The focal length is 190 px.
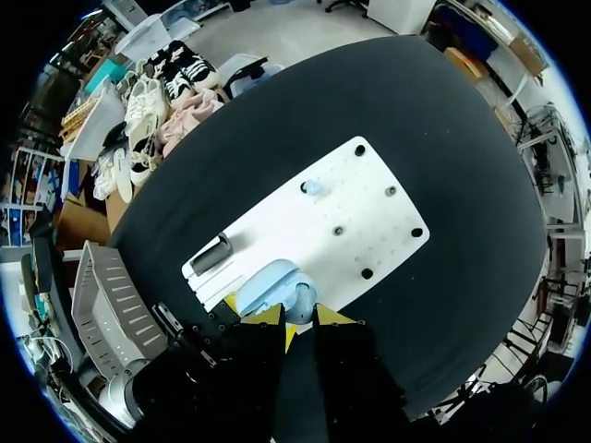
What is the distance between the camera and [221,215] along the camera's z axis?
0.775ft

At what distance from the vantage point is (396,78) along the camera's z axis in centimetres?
21.9

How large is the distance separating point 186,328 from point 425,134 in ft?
1.21

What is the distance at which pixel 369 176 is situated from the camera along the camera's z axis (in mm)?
215

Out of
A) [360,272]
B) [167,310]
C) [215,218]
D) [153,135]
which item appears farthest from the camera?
[153,135]

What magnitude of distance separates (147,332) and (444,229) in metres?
0.48

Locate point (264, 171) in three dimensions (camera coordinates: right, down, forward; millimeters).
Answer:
(-44, -76, 233)

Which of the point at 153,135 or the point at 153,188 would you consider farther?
the point at 153,135

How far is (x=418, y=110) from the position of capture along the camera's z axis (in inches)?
8.53

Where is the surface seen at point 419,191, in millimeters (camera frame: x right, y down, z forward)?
(158, -53, 218)

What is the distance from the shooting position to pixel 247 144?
235 millimetres

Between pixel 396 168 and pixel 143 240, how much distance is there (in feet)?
1.31

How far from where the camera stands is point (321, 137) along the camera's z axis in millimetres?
228

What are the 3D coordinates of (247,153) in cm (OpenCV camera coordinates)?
(-6.8, -10.2, 23.5)

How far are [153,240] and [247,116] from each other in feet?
0.78

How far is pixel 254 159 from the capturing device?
234 millimetres

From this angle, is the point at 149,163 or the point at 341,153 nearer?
the point at 341,153

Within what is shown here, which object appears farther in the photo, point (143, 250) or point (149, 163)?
point (149, 163)

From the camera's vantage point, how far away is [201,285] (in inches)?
9.03

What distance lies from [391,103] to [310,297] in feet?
0.94

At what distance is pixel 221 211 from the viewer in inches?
9.30

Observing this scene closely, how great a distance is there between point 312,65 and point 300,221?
258mm

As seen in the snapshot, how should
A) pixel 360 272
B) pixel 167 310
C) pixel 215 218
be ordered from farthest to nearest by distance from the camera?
pixel 215 218 → pixel 360 272 → pixel 167 310
